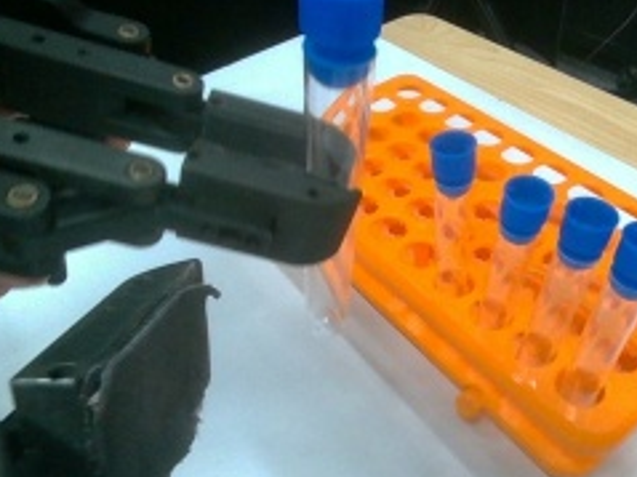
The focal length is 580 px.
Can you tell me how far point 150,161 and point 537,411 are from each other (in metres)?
0.160

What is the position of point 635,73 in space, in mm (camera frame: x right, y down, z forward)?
(844, -441, 1479)

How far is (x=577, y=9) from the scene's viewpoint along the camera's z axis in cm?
139.6

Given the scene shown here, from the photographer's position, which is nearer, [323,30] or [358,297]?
[323,30]

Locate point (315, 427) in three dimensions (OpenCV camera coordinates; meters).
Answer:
(-0.001, 0.085, 0.258)

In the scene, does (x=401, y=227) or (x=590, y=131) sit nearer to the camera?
(x=401, y=227)

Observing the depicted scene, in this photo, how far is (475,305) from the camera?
0.237 m

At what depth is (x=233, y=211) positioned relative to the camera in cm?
12.9

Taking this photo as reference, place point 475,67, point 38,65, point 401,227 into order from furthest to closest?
point 475,67 > point 401,227 > point 38,65

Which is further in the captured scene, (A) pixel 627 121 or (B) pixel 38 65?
(A) pixel 627 121

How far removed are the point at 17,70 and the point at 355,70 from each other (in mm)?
83

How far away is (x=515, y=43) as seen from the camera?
1487mm

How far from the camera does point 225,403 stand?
0.898ft

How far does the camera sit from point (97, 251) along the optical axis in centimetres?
36.1

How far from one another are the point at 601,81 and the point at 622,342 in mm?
1537

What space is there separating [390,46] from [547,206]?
37.5 cm

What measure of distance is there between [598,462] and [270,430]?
138 mm

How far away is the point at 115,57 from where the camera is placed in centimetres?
14.6

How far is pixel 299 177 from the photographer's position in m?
0.132

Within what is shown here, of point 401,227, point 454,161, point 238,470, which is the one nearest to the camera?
point 454,161

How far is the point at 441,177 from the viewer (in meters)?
0.199

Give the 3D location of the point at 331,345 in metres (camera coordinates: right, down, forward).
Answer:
(0.007, 0.054, 0.290)

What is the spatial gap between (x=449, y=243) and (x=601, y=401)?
80 mm
